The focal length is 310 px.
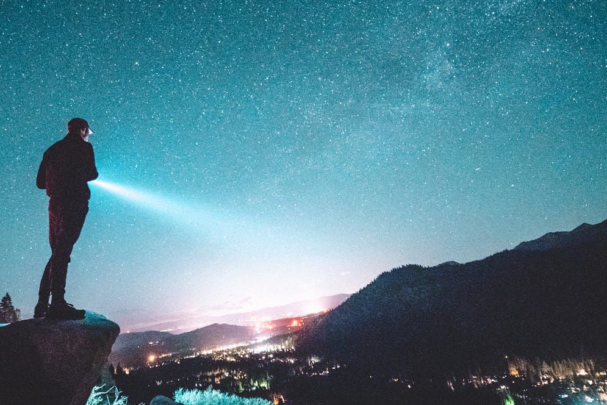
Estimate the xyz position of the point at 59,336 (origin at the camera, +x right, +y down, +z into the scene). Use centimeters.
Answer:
(-430, 226, 513)

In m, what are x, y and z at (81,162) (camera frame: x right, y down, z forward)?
(-4.33, -0.82, 5.34)

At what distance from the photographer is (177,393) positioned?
16.3 metres

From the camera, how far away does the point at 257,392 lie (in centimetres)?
8532

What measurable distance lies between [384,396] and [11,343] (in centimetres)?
8689

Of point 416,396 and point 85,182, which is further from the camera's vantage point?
point 416,396

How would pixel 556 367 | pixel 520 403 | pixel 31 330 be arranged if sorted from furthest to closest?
pixel 556 367 → pixel 520 403 → pixel 31 330

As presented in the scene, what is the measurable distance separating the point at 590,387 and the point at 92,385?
95077 millimetres

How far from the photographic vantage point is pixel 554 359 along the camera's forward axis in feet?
297

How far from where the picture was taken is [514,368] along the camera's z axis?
302 feet

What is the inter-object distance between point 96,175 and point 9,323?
3066 mm

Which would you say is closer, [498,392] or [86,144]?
[86,144]

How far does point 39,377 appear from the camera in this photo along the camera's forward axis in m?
4.75

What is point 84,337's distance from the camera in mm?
5359

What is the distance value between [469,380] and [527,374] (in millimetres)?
14272

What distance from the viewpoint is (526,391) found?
76.8 m

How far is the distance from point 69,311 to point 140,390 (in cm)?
7544

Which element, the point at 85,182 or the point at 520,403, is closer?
the point at 85,182

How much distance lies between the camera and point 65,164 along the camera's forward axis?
5.20 metres

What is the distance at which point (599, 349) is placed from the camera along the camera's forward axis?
90.5 meters

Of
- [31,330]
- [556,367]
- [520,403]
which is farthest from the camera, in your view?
[556,367]

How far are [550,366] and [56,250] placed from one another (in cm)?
10991

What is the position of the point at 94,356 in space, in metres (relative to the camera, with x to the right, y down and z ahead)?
(-3.86, 2.71, 5.47)
